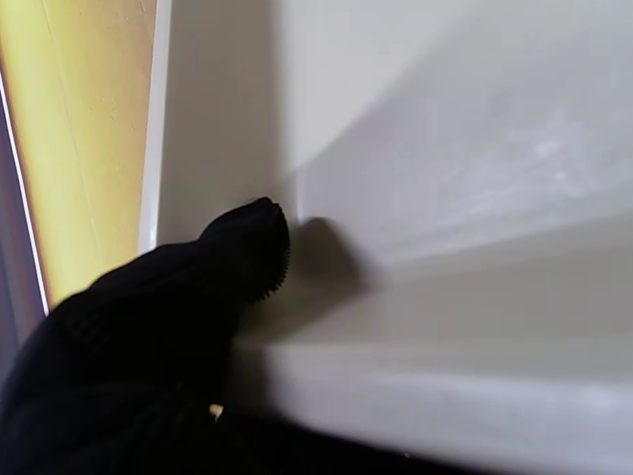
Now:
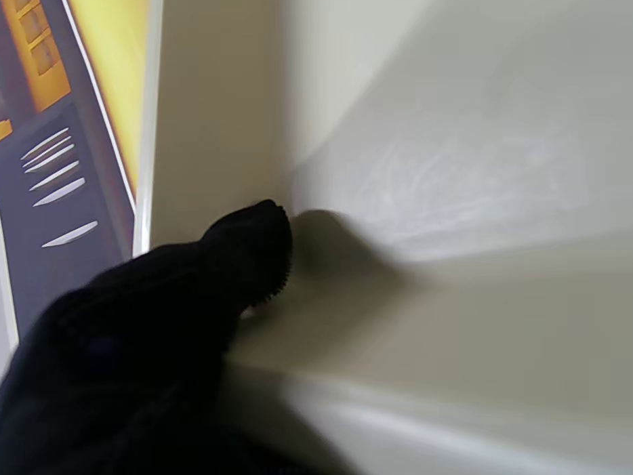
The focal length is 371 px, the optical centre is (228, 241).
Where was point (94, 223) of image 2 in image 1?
out of view
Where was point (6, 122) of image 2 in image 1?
out of view
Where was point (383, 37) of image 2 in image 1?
out of view
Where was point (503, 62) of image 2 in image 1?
out of view
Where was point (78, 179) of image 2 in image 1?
out of view
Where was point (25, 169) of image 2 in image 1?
out of view
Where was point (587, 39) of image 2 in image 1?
out of view
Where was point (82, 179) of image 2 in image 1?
out of view
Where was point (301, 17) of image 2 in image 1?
out of view
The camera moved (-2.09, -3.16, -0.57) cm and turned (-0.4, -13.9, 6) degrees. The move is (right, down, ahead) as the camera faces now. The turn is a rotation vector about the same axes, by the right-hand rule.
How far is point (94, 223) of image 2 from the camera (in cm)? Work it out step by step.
Same point in image 1: out of view, so can't triangulate
Depth ≈ 47.6 cm
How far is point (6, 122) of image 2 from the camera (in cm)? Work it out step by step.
Same point in image 1: out of view, so can't triangulate
Depth ≈ 56.3 cm
